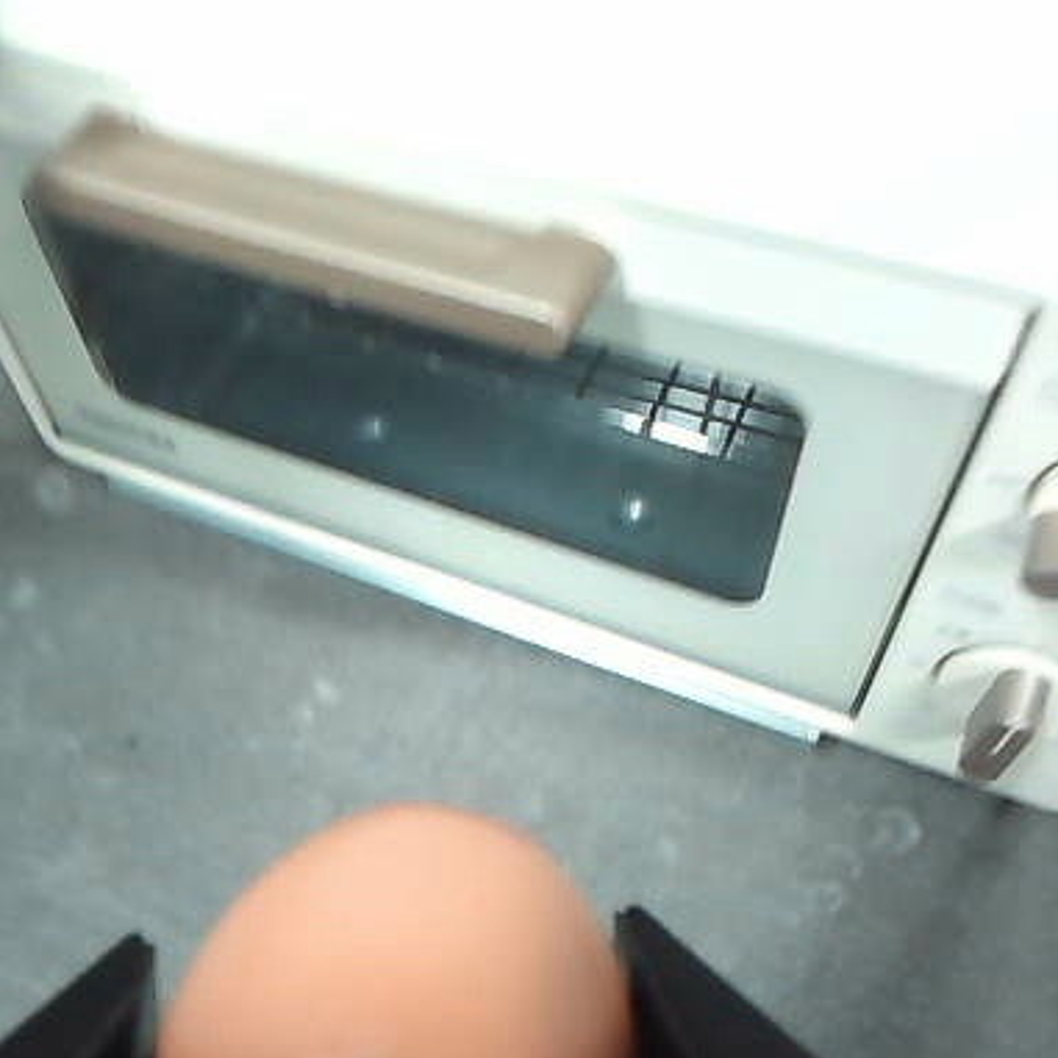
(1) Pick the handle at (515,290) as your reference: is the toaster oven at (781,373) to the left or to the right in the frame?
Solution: right
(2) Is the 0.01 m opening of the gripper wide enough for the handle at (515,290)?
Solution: no
